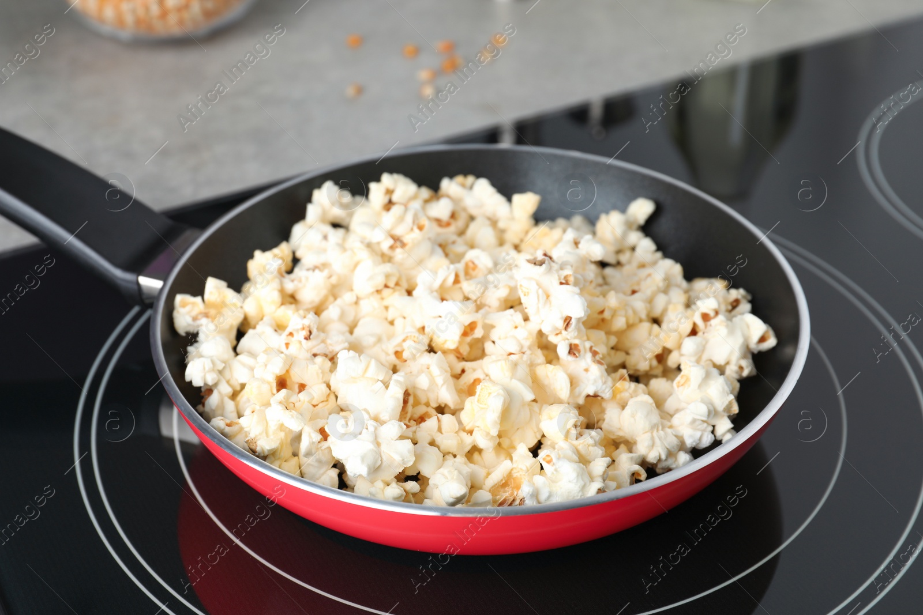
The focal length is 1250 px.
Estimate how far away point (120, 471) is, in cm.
53.6
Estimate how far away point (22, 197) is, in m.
0.560
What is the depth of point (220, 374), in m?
0.522
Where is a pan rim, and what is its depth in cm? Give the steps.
Location: (478, 513)
Edges: (155, 365), (806, 351)
Span in pixels = √((806 - 155)² + (365 - 351)²) = 651 px
Real span ≈ 24.0 cm
Depth = focal length · real span / span in pixels = 1250 · 24.0 / 651 = 46.1 cm
